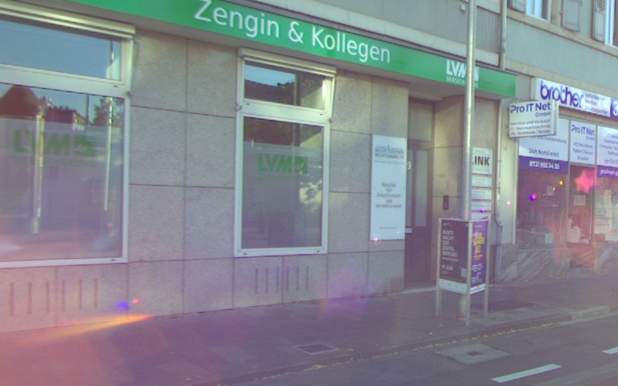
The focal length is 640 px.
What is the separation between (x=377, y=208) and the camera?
9869 mm

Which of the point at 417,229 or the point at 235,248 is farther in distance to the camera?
the point at 417,229

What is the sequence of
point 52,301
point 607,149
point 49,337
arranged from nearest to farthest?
point 49,337
point 52,301
point 607,149

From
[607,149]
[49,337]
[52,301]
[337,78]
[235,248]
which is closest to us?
[49,337]

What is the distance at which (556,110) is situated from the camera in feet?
41.2

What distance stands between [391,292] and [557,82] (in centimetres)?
569

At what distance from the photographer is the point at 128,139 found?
786 cm

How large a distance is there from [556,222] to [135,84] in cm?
1085

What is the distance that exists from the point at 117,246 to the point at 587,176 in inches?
477

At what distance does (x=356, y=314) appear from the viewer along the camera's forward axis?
809 cm

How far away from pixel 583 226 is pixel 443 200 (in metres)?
5.86

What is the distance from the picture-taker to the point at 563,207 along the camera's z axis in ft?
46.0

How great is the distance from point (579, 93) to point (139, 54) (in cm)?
894

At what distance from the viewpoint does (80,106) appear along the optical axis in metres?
10.5

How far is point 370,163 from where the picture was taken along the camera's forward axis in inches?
386

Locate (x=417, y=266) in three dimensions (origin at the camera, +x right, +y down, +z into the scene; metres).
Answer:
(1.94, 1.27, 11.34)

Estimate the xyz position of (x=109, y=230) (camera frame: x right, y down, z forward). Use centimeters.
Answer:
(-219, 42, 774)

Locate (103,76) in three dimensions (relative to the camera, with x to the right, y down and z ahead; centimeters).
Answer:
(-221, -123, 766)

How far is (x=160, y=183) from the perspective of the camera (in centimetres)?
799

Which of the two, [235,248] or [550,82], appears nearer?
[235,248]

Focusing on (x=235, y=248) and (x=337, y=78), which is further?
(x=337, y=78)

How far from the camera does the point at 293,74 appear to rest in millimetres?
10154

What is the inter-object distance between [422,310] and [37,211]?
15.3ft
